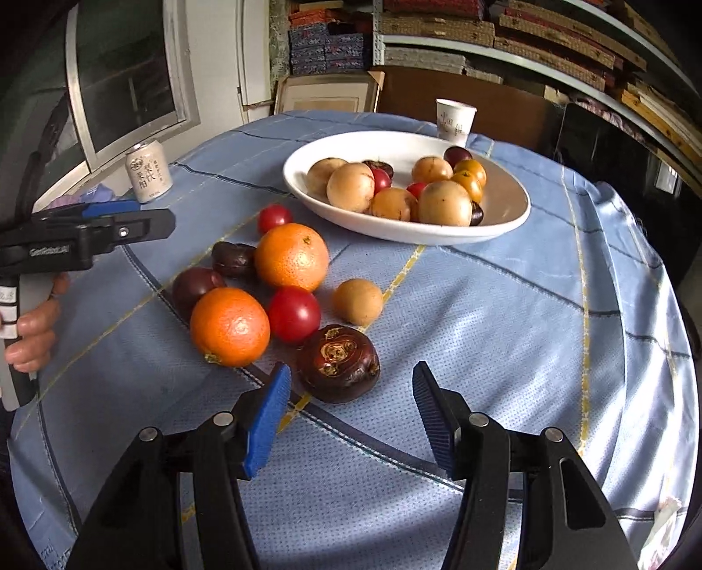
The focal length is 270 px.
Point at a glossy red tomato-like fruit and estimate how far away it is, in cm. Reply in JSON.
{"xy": [293, 309], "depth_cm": 14.0}
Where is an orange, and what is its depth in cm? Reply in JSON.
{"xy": [291, 254], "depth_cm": 15.3}
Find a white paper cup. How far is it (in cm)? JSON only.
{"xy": [454, 117], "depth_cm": 35.9}
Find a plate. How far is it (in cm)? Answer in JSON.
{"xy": [505, 204], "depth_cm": 23.9}
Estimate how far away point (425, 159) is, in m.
0.250
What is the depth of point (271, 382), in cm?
9.8
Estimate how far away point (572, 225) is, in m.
0.262
